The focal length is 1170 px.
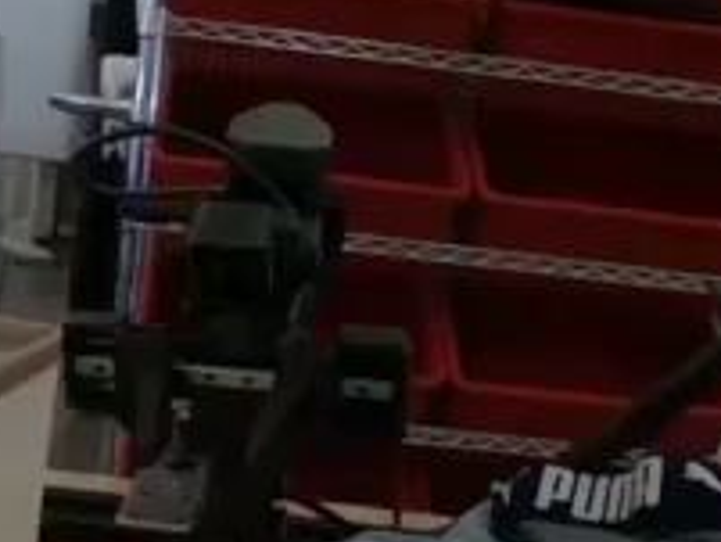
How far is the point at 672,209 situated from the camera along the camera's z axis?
2098 millimetres

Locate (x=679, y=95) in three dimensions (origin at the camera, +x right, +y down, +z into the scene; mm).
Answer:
(517, -281, 1994)

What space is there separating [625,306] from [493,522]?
1.560 metres

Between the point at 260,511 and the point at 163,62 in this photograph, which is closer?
the point at 260,511

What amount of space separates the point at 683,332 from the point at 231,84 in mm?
897

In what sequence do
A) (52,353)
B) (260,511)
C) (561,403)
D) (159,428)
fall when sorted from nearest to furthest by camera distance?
(52,353) → (159,428) → (260,511) → (561,403)

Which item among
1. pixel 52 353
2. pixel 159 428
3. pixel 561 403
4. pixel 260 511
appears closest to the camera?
pixel 52 353

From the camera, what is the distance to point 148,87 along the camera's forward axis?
6.848ft

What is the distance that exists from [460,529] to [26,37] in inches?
170.67

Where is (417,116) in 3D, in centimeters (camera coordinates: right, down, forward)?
(9.4, -26.1, 207.1)

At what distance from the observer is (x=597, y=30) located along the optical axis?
1917 millimetres

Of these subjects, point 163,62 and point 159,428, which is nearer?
point 159,428

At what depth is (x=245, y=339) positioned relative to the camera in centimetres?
61.3

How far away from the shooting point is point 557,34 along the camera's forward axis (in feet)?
6.330

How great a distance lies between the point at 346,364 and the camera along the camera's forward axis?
1.960 ft

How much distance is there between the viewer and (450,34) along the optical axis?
1955 millimetres

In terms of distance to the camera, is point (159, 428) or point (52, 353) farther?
point (159, 428)

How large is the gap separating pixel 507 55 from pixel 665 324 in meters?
0.546

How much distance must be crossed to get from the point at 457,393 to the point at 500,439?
0.109 metres

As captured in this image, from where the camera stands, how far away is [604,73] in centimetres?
197.8

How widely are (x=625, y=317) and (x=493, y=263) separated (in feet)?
0.892

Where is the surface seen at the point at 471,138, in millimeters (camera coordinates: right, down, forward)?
(183, -218, 2026)

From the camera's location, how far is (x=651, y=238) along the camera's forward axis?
2.007m
